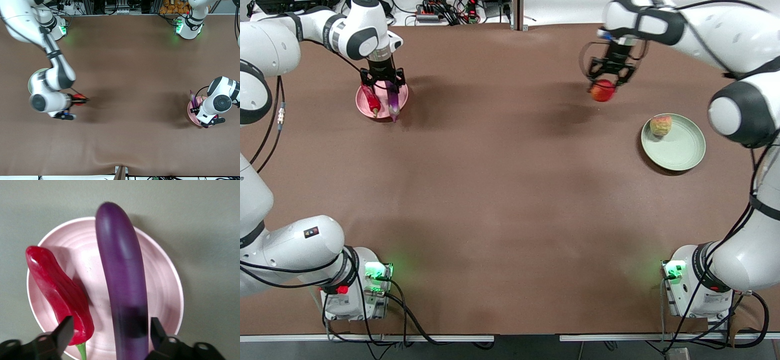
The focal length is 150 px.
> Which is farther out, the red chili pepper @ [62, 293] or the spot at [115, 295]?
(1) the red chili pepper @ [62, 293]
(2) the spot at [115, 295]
1
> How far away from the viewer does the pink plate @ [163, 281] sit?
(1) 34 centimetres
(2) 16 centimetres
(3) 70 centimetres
2
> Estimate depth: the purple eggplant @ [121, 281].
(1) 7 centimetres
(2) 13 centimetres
2
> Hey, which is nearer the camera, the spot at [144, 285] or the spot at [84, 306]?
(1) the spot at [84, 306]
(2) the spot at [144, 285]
2
